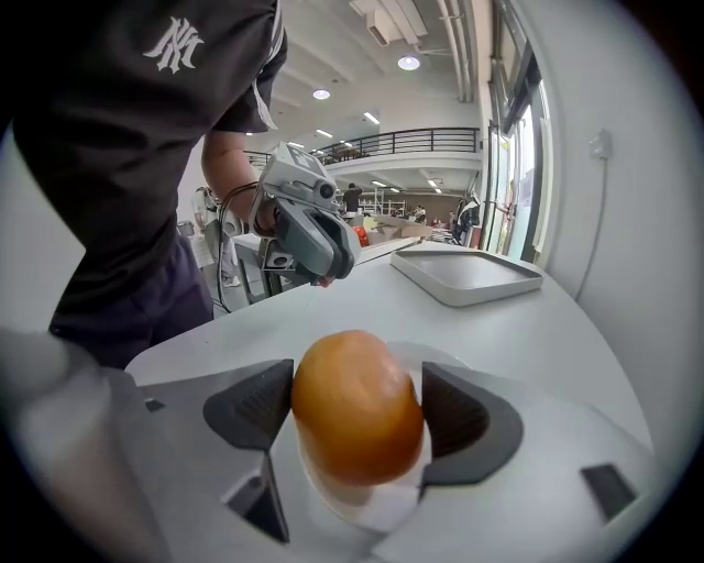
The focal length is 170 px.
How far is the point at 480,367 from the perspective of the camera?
0.474ft

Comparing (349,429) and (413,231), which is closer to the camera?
(349,429)

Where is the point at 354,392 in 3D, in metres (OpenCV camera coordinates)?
(0.000, 0.058, 0.077)

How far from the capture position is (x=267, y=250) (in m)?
0.18

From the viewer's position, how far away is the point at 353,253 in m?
0.15

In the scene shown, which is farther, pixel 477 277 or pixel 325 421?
pixel 477 277

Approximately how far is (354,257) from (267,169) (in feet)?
0.43

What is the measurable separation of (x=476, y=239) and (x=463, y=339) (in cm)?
337.0

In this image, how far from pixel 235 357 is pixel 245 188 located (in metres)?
0.24

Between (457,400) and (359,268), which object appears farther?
(359,268)

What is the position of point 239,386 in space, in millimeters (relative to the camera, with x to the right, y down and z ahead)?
(-53, 49, 59)

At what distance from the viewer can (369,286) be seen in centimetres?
32.9

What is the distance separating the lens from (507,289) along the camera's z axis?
0.28 meters

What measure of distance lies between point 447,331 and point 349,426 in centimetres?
18.6

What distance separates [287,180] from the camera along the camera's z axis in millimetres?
153

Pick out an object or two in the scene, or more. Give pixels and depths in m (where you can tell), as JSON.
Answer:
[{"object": "grey rectangular tray", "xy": [468, 274], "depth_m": 0.384}, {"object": "round golden-brown bun", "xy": [356, 406], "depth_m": 0.072}, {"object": "small white plate", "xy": [439, 356]}]

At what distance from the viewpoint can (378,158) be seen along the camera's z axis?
13.932 feet

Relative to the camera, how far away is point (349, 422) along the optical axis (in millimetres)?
69
